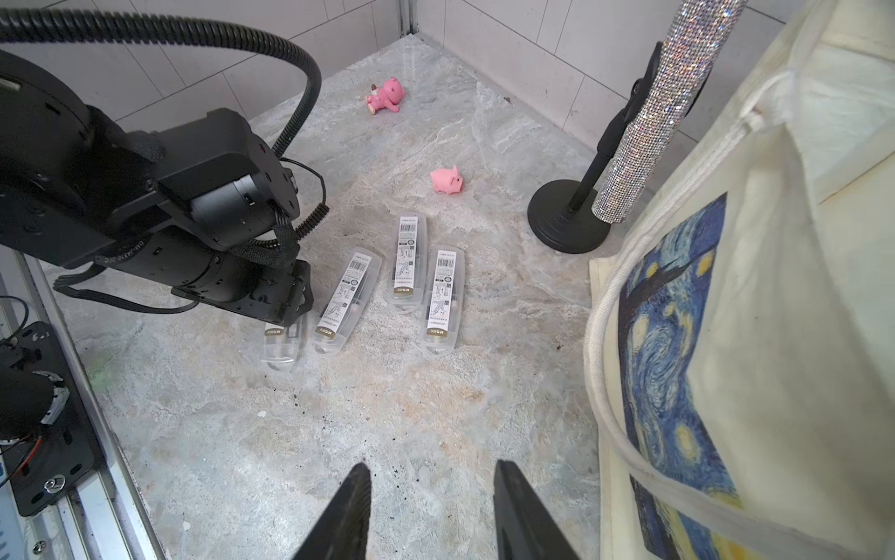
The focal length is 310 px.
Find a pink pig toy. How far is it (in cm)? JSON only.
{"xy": [387, 96], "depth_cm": 53.8}
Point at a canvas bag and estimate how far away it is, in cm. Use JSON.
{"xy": [738, 372], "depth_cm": 14.8}
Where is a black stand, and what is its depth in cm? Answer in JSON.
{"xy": [570, 230], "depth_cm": 42.7}
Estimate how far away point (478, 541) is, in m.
0.30
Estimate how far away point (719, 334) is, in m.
0.16
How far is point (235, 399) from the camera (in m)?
0.36
